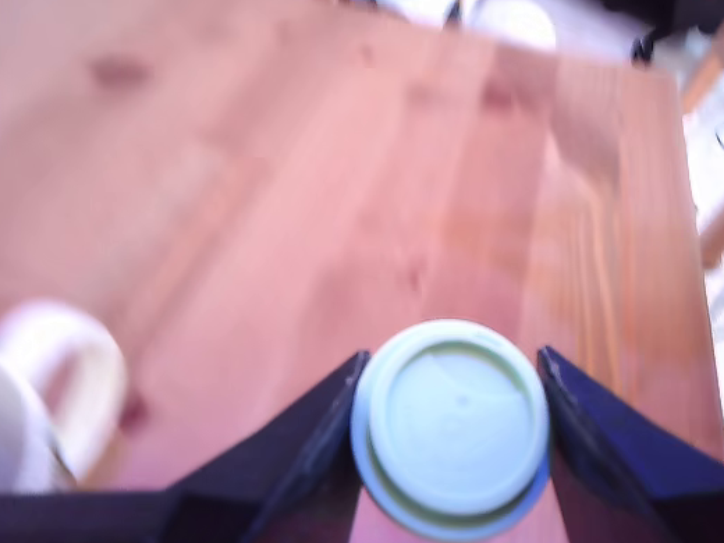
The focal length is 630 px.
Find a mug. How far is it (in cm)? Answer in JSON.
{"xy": [29, 450], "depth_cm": 13.5}
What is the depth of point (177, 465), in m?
0.215
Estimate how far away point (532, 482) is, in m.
0.104
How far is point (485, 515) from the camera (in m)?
0.101
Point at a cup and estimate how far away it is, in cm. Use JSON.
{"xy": [451, 412], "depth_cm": 10.7}
